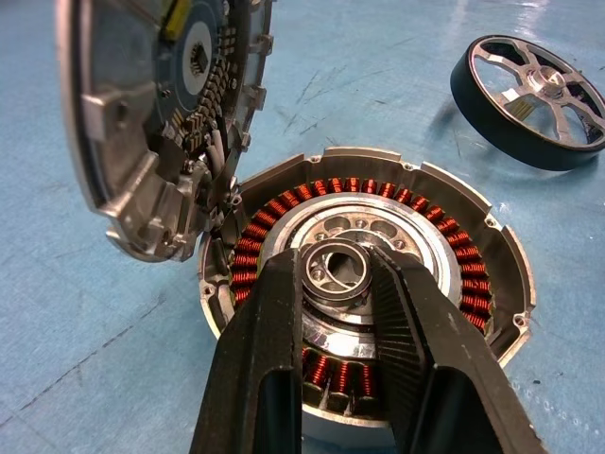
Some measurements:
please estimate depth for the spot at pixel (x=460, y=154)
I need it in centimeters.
18.8 cm
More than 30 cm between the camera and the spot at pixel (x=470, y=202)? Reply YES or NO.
NO
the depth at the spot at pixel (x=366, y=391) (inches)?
3.5 in
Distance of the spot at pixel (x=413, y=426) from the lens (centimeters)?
6.5 cm
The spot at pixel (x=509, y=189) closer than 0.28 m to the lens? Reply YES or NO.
YES
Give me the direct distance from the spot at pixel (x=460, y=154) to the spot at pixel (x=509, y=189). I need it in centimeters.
3.0 cm
